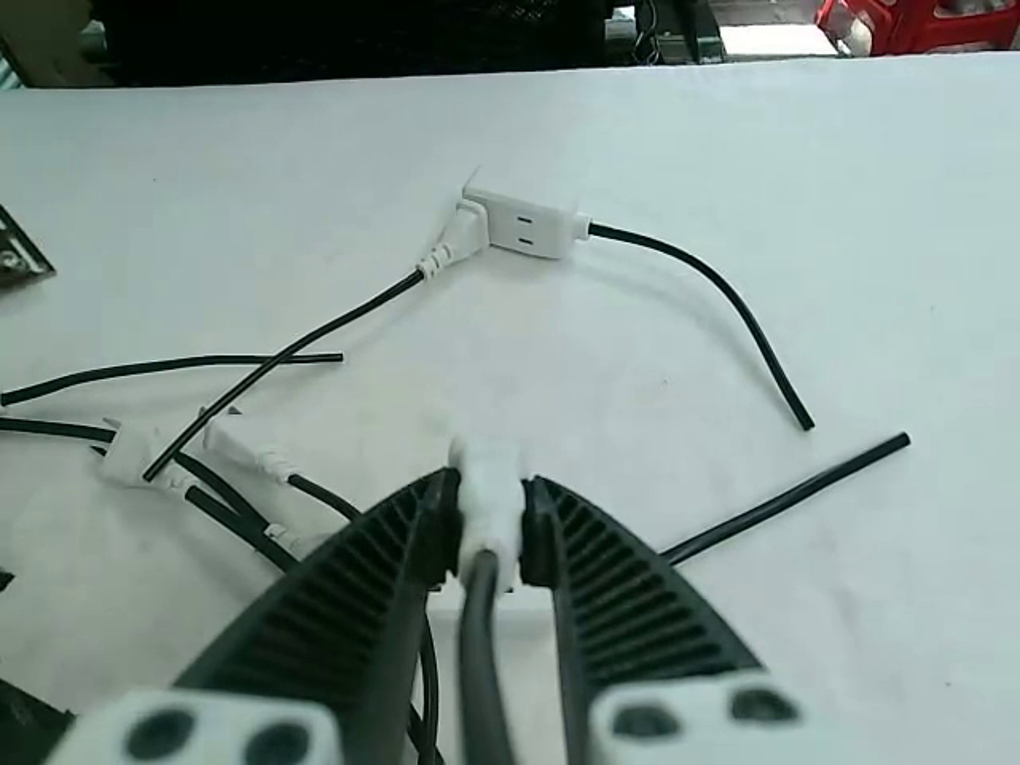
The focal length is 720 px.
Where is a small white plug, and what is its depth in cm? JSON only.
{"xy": [490, 494], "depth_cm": 13.1}
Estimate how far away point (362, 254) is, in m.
0.319
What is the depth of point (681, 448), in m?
0.260
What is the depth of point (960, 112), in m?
0.363
